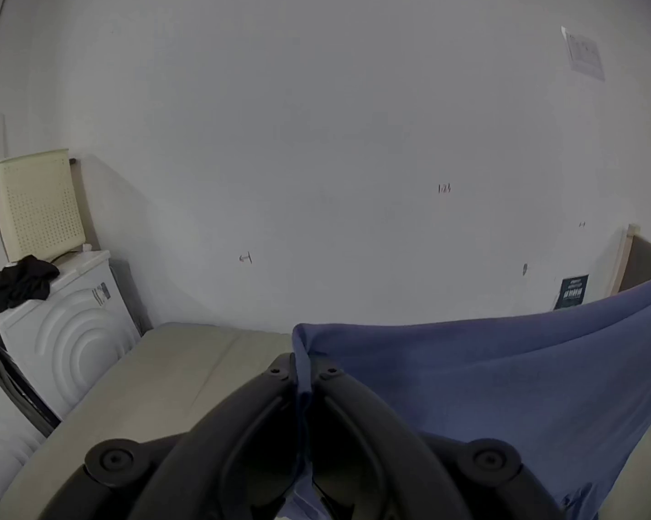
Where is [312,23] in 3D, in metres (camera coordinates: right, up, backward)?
(-0.018, 0.660, -0.524)

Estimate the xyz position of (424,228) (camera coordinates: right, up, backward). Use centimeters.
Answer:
(29.9, 9.0, -74.0)

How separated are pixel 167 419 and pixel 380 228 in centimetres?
81.2

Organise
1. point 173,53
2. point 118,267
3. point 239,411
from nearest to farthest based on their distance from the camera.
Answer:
point 239,411 < point 173,53 < point 118,267

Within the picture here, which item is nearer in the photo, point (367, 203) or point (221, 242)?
point (367, 203)

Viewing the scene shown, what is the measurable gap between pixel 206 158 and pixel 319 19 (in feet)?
1.82

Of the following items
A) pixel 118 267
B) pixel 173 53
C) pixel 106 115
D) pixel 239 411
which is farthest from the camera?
pixel 118 267

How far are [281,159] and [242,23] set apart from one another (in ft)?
1.54

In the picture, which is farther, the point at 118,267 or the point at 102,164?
the point at 118,267

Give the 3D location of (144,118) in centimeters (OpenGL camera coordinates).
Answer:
(-64.1, 50.3, -68.0)

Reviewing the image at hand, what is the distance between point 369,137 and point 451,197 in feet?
0.97

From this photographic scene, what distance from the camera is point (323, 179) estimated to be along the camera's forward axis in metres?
0.72

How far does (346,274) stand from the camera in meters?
0.83

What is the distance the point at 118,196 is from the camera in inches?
32.26

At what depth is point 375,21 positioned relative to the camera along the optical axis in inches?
19.85

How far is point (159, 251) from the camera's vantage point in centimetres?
89.7

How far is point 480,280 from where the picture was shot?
785mm

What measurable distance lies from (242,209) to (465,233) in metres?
0.70

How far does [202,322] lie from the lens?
101.2 cm

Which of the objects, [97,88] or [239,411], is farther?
[97,88]

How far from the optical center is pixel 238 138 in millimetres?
691

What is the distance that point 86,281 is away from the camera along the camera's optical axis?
689 mm

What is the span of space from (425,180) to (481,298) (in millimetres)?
463
